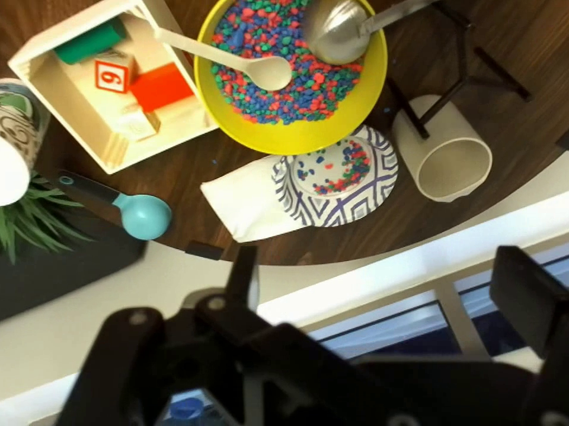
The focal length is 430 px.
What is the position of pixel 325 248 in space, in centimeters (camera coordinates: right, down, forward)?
(6.1, 5.3, 65.1)

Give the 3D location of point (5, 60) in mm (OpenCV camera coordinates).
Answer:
(-274, -150, 433)

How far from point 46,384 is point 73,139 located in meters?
0.911

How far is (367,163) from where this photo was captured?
0.543m

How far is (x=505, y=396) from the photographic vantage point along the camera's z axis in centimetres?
8.5

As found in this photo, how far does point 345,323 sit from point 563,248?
0.526 m

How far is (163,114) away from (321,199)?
22.2cm

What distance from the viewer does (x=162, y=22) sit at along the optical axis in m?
0.381

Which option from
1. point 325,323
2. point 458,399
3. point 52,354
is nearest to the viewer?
point 458,399

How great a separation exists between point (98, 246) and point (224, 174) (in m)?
0.788

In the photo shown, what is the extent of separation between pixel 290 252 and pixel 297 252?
0.011 meters

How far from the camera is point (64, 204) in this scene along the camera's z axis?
1.084 metres

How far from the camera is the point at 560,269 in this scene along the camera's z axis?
1014 mm

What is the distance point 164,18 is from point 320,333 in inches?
34.80

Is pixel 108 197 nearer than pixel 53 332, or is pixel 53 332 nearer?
pixel 108 197

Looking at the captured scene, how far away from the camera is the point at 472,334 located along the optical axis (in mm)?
946

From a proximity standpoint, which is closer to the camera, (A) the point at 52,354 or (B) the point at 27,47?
(B) the point at 27,47

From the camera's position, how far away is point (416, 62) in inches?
18.54

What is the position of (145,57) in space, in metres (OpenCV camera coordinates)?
(-0.137, -0.154, 0.434)

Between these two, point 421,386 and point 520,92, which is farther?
point 520,92

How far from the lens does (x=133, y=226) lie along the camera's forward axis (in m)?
0.562

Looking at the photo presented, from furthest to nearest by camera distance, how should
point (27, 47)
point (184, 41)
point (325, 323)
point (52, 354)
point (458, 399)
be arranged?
point (52, 354)
point (325, 323)
point (27, 47)
point (184, 41)
point (458, 399)

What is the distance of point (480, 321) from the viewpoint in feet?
3.362
